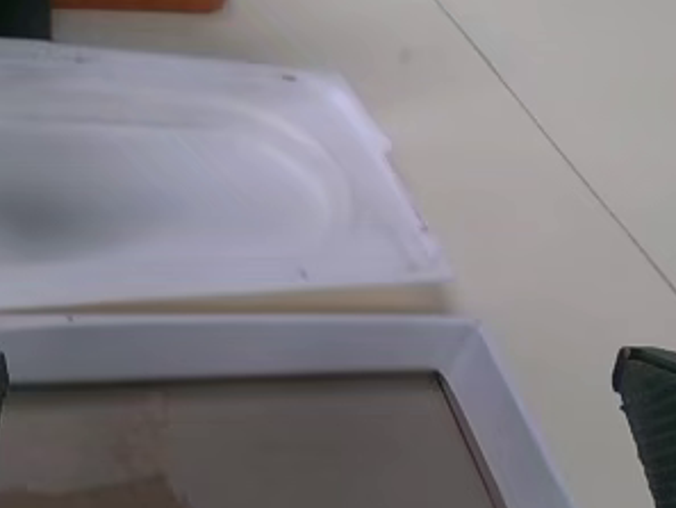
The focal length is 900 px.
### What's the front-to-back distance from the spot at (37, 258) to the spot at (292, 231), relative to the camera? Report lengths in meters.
Close to 0.041m.

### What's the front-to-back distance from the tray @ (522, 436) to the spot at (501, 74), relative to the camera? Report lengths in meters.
Close to 0.136m.

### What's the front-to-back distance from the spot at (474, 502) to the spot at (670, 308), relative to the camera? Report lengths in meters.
Close to 0.084m.

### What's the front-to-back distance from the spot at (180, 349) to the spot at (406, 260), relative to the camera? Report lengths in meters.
Close to 0.058m.

